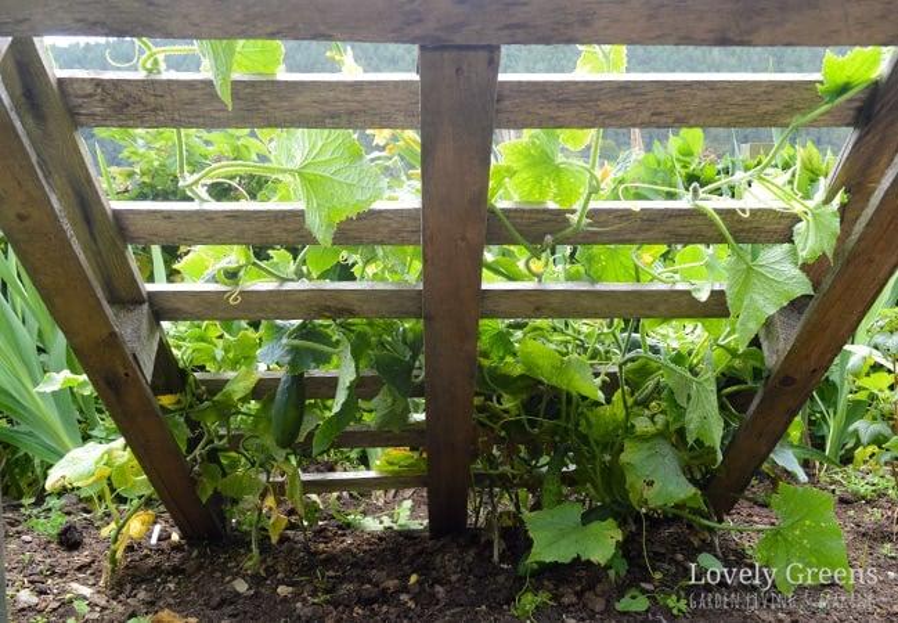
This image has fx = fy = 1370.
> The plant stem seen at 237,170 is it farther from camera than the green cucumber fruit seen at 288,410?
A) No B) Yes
A) No
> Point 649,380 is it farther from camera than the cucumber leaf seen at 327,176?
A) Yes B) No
A) Yes
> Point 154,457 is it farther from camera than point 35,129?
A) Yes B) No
A) Yes
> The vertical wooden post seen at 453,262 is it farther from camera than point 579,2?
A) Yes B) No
A) Yes
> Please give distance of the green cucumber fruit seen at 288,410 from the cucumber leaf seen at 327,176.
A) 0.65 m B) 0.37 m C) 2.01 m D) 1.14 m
A) 0.65 m
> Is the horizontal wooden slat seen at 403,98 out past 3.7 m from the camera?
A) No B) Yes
A) No
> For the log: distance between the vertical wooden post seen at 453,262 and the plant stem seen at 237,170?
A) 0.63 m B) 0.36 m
B) 0.36 m
